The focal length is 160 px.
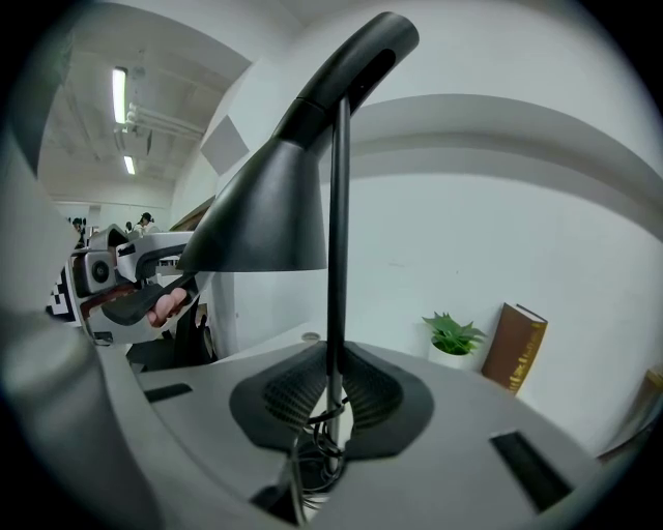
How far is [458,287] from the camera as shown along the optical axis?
0.350 m

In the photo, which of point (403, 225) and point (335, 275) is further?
point (403, 225)

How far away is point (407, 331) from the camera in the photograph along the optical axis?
421mm

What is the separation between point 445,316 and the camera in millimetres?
364

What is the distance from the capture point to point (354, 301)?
0.515 m

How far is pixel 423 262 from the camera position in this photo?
401mm

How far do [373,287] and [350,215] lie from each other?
0.821 ft

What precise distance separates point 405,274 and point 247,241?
43.0cm

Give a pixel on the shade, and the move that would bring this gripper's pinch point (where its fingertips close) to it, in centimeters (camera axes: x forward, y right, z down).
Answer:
(265, 222), offset (-1.3, -3.6, -8.0)

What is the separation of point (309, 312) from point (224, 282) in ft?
1.438

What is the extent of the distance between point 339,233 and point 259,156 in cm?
8.5

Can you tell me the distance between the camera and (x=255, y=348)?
41.1 centimetres

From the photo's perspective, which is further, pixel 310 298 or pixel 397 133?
pixel 310 298

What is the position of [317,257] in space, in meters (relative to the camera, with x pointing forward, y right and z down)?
(0.110, -0.011, -0.005)

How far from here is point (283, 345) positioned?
1.473ft

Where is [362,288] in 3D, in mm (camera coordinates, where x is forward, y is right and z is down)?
(501, 95, 79)

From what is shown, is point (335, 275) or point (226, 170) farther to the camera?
point (226, 170)

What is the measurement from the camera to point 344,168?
0.095 metres
